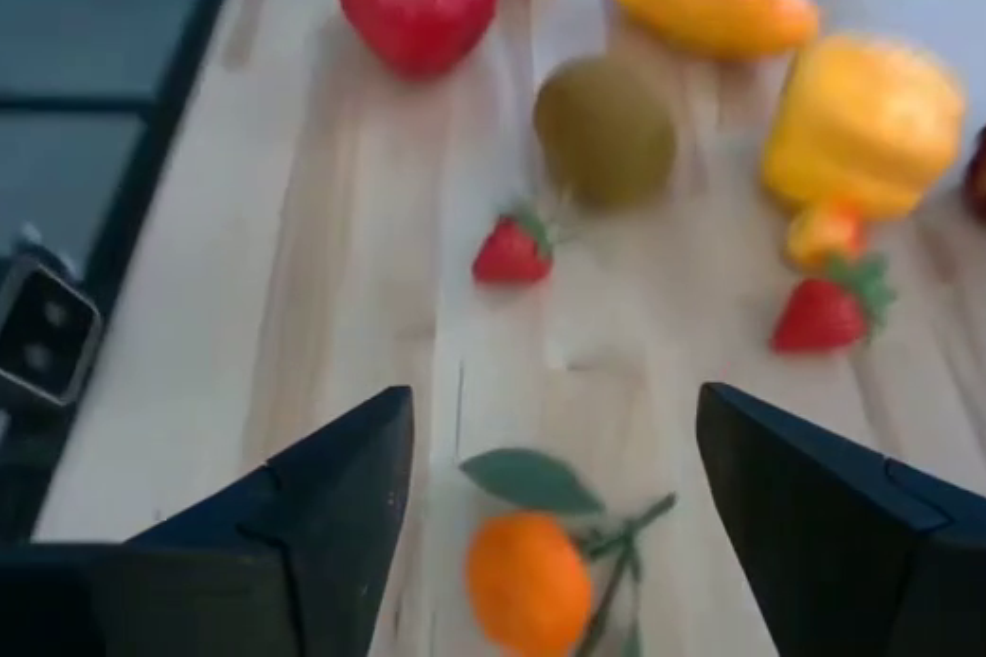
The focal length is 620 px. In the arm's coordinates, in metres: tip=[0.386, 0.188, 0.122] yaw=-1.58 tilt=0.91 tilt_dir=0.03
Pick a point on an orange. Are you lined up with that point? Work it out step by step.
Orange: at (528, 582)
Going straight down, the gripper lands at: (560, 533)
Gap right in the image ≈ -0.010 m
Gap up in the image ≈ -0.014 m
Image right, in the arm's axes = (cos(yaw), sin(yaw)) = (cos(-1.58), sin(-1.58)) = (-0.009, -1.000)
Image up, in the arm's axes = (-sin(yaw), cos(yaw)) = (1.000, -0.009)
Move = gap right × image right + gap up × image up = -0.010 × (-0.009, -1.000) + (-0.014) × (1.000, -0.009) = (-0.014, 0.010) m
Goal = tip + move = (0.386, 0.188) + (-0.014, 0.010) = (0.372, 0.198) m
Distance to move = √((-0.014)² + 0.010²) = 0.017 m
Lined up (within 0.02 m)? 0.017 < 0.02, so yes
